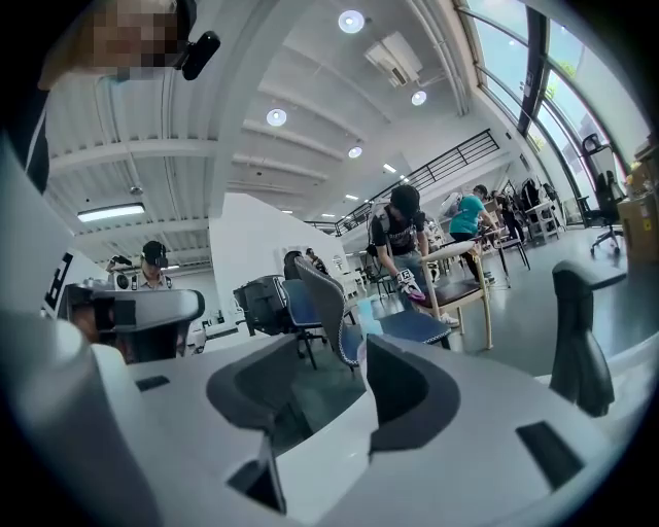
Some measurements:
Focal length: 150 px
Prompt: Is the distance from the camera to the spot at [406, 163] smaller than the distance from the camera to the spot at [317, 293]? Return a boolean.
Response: false

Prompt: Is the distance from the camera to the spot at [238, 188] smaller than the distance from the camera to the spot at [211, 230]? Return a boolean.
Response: false

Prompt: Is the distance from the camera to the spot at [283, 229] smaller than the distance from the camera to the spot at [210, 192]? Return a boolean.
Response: false

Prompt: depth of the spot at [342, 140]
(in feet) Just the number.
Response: 17.3

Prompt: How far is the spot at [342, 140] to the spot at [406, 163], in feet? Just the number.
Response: 9.5

